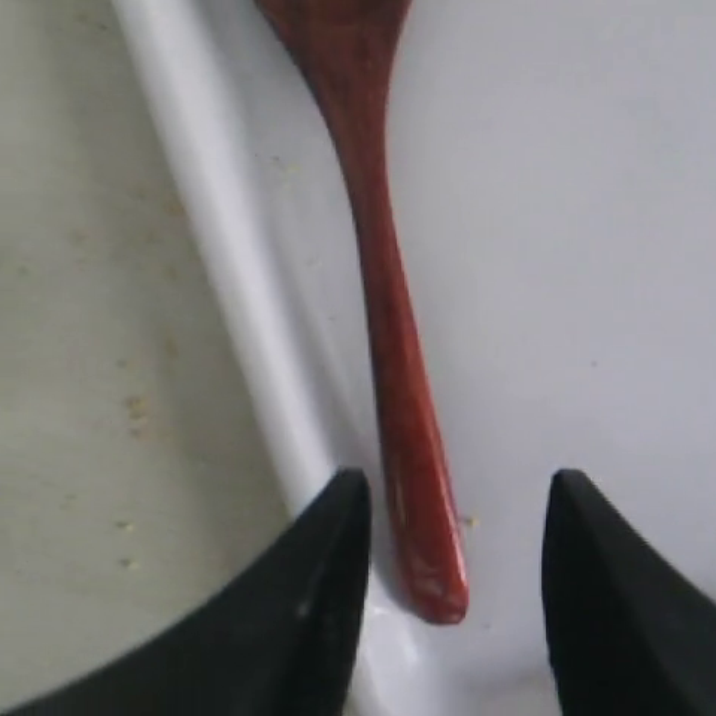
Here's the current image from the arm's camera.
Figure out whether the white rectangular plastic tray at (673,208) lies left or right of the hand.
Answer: right
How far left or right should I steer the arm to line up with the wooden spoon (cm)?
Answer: left 2.5cm
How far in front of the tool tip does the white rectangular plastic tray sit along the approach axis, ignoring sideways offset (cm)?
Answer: 6.8cm
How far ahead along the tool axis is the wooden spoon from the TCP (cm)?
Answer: 6.6cm
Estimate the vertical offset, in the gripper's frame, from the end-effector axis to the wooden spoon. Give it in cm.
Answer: up 7.4cm
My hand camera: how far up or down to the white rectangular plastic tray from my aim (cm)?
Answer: up 3.8cm
